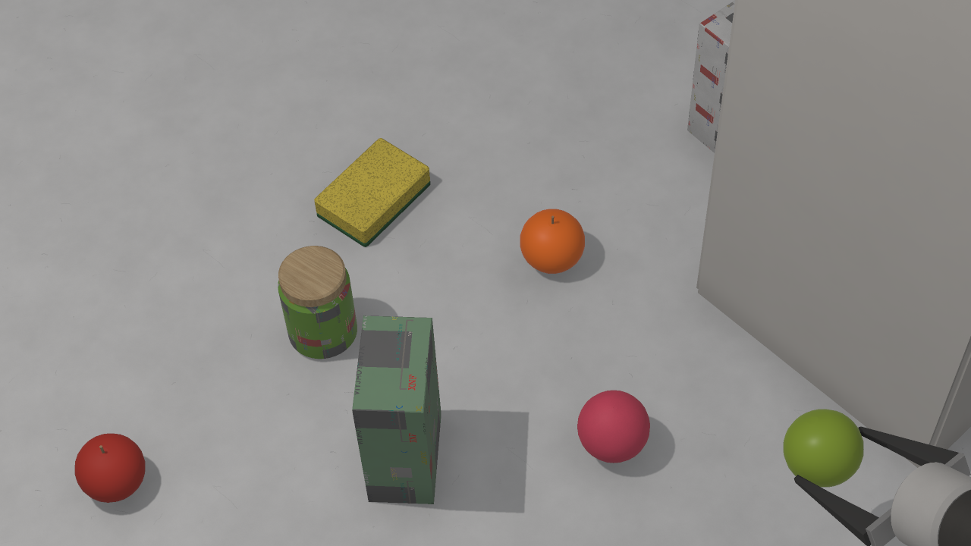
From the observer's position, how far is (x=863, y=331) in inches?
57.42

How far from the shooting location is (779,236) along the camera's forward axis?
147.1cm

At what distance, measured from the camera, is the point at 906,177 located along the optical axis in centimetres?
128.4

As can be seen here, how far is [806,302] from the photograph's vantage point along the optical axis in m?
1.50

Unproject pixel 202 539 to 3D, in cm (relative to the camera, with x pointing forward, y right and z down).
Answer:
(150.1, -25.6, 24.2)

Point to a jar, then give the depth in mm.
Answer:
(317, 302), 1531 mm

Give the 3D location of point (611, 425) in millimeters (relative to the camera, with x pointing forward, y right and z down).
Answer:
(1487, 113, 137)

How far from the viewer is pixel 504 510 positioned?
1510 millimetres

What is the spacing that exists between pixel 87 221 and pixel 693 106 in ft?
2.10

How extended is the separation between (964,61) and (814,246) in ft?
1.02

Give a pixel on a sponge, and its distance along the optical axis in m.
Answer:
(372, 192), 1.692 m

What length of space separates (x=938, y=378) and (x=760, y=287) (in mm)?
201

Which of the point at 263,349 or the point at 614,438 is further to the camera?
the point at 263,349

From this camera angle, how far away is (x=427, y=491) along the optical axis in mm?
1496

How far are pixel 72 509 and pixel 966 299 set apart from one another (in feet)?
2.67

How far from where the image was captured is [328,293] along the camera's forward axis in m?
1.53

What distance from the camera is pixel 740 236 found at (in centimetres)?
152.1

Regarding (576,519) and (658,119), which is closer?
(576,519)

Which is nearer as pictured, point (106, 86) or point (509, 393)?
point (509, 393)
